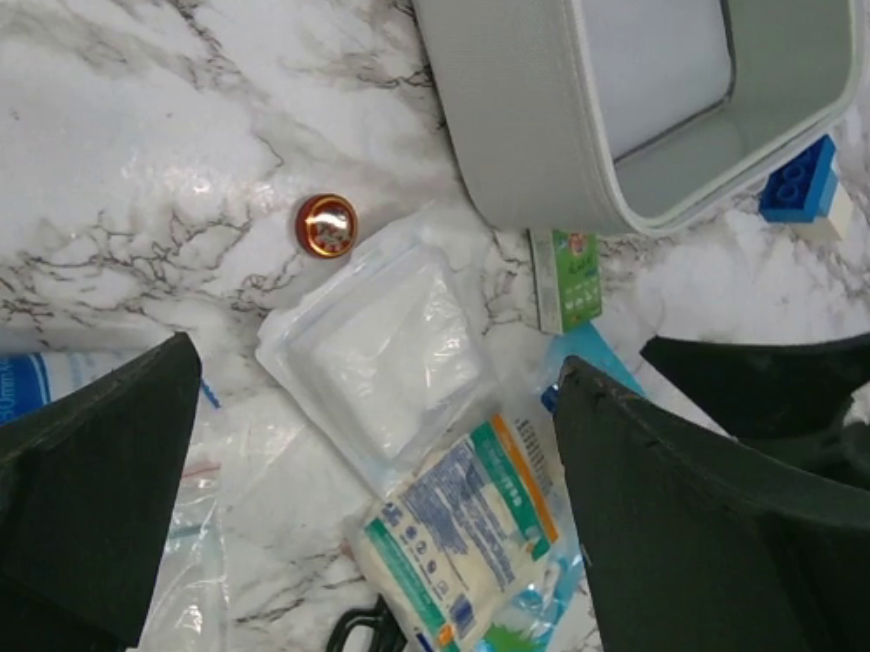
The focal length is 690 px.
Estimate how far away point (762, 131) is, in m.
0.363
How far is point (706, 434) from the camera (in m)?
0.095
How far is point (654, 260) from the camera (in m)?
0.423
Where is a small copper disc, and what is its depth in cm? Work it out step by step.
Location: (326, 225)
Edge pixels: (326, 194), (326, 258)
Size in pixels = 258 - 194 = 64 px
Physical size ≈ 2.5 cm
Depth = focal length · physical size / size in pixels = 690 · 2.5 / 64 = 27.0 cm
